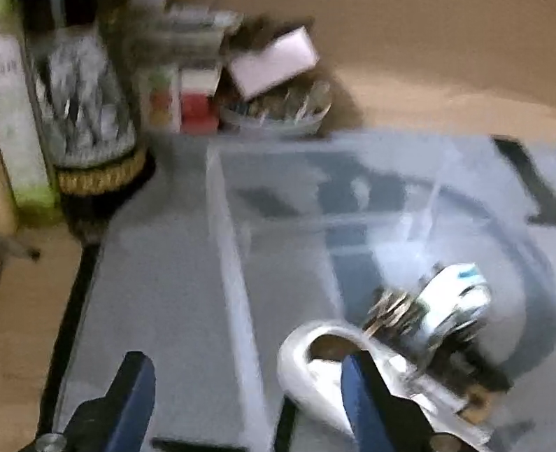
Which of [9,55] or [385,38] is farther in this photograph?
[385,38]

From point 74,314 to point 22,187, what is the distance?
11.6cm

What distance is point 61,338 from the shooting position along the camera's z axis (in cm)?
23.2

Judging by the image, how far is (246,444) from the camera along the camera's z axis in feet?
0.61

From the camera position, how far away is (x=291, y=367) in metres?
0.18

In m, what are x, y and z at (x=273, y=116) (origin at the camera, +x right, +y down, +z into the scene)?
(-0.003, -0.093, 0.357)

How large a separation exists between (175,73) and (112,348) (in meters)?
0.20

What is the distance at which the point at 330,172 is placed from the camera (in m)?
0.27

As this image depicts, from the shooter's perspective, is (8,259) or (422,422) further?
(8,259)

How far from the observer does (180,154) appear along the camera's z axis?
0.33m

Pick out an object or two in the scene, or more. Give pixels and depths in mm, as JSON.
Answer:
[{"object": "spray bottle", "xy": [8, 109], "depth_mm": 246}]

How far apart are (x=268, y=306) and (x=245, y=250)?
4.6 cm

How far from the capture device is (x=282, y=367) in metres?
0.19

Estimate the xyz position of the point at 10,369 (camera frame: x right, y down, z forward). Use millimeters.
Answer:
(-160, 85, 211)

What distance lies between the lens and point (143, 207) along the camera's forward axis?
0.29m

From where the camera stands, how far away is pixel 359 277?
0.28 meters

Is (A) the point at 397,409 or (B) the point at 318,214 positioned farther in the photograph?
(B) the point at 318,214

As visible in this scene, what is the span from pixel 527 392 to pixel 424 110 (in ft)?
1.16
